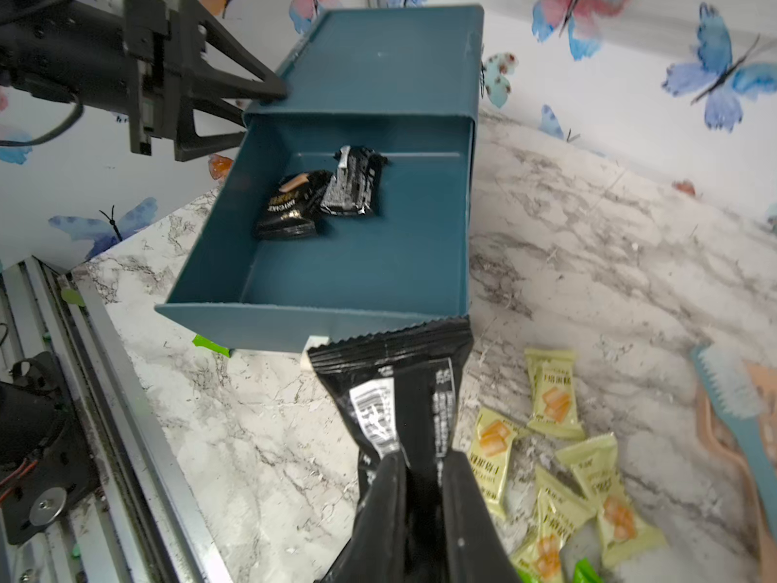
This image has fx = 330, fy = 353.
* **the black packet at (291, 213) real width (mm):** 46
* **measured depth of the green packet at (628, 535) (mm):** 264
